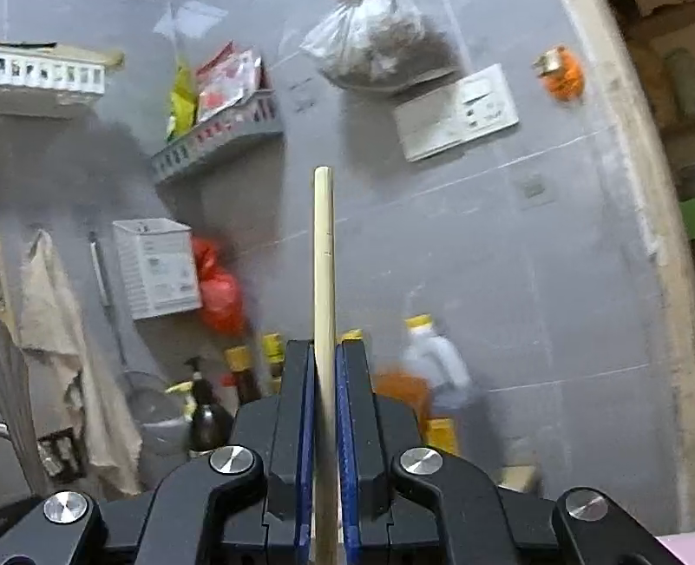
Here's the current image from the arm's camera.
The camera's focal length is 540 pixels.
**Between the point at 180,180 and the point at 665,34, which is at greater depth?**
The point at 665,34

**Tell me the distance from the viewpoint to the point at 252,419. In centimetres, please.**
Approx. 9.6 cm

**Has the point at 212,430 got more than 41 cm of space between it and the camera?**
Yes

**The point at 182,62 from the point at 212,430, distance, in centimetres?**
Approx. 67.0 cm

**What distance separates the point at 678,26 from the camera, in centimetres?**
Approx. 150.4 cm

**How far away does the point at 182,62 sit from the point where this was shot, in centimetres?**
Approx. 91.9 cm

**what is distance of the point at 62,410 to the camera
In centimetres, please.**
Approx. 69.5 cm

